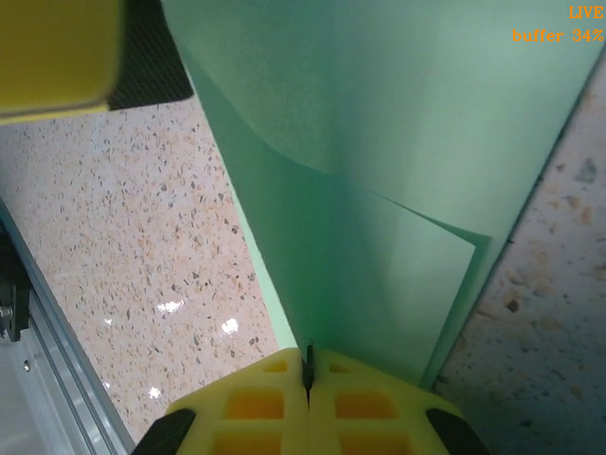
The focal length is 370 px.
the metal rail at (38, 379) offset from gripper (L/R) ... 225 mm left
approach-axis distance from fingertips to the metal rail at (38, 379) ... 152 mm
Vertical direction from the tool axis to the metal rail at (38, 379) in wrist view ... down
